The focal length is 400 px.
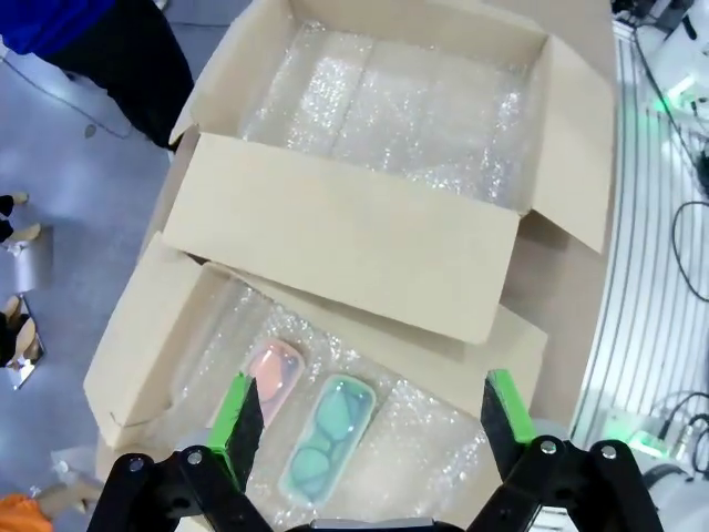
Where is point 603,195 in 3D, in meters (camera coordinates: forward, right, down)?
(0.384, 0.279, -0.086)

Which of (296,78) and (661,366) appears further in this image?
(661,366)

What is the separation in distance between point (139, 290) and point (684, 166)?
3.157 ft

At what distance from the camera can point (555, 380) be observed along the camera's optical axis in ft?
1.393

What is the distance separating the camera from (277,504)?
0.431 metres

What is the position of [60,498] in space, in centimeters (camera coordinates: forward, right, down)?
(112.8, -120.6, 92.8)

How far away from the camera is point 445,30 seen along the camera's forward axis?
449mm

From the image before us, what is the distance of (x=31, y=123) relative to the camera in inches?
65.81

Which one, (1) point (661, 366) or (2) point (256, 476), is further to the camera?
(1) point (661, 366)

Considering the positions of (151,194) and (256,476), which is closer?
(256,476)

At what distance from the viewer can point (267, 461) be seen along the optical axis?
17.35 inches

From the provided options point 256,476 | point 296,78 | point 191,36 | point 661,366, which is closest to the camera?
point 256,476

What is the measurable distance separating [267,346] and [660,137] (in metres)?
0.814

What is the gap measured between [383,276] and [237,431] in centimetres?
26.6

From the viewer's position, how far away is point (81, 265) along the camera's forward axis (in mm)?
1493

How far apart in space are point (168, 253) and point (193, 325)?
8.8 centimetres

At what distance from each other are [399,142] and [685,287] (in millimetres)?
584

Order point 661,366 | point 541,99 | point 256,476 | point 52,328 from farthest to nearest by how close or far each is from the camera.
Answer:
point 52,328, point 661,366, point 256,476, point 541,99

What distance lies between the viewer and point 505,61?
459 mm

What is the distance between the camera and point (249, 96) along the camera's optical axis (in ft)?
1.591

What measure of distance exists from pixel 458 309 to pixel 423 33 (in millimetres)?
371

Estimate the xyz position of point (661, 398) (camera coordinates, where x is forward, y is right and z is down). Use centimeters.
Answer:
(52.2, 53.2, 21.8)

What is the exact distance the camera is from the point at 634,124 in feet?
2.005
